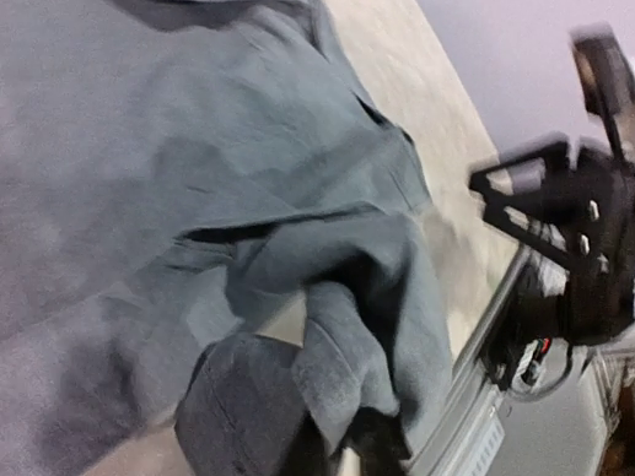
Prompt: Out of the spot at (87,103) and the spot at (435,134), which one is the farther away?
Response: The spot at (435,134) is farther.

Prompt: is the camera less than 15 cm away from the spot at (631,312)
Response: No

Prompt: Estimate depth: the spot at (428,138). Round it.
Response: Looks like 43 cm.

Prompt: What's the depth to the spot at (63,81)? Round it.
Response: It's about 20 cm away.

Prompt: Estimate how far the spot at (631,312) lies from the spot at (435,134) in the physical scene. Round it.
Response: I'd say 29 cm.

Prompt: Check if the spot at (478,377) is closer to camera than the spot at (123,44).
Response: No

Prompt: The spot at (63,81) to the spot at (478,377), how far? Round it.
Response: 44 cm or so.

